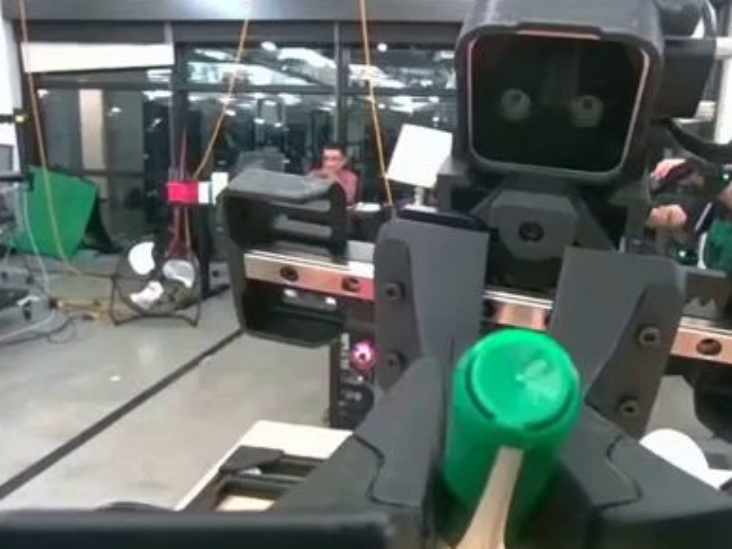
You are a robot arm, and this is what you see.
I'm trying to figure out how much farther back the spot at (x=415, y=31) is than the spot at (x=585, y=212). Any idea?
Answer: Behind the spot at (x=585, y=212), at a greater camera distance, sits the spot at (x=415, y=31), by 4.35 metres.
I'm trying to figure out how much farther back the spot at (x=69, y=281) is than the spot at (x=244, y=269). Any idea?
Answer: Behind the spot at (x=244, y=269), at a greater camera distance, sits the spot at (x=69, y=281), by 4.72 metres.
I'm trying to figure out how much farther back the spot at (x=59, y=154) is than the spot at (x=619, y=536). Any idea?
Answer: Behind the spot at (x=619, y=536), at a greater camera distance, sits the spot at (x=59, y=154), by 5.22 metres.
From the camera, how far is the spot at (x=104, y=212)?
Answer: The spot at (x=104, y=212) has a depth from the camera of 5.27 metres.
how far is the spot at (x=244, y=269) from the spot at (x=415, y=31) in real life
Answer: The direct distance between the spot at (x=415, y=31) and the spot at (x=244, y=269) works out to 4.69 metres.
How far is the spot at (x=69, y=281) located from the spot at (x=104, y=212)?
Answer: The real-world distance between the spot at (x=69, y=281) and the spot at (x=104, y=212) is approximately 0.68 metres.
how far is the spot at (x=619, y=536) from the spot at (x=585, y=212) in real life
Answer: The actual distance between the spot at (x=585, y=212) and the spot at (x=619, y=536) is close to 0.12 metres.
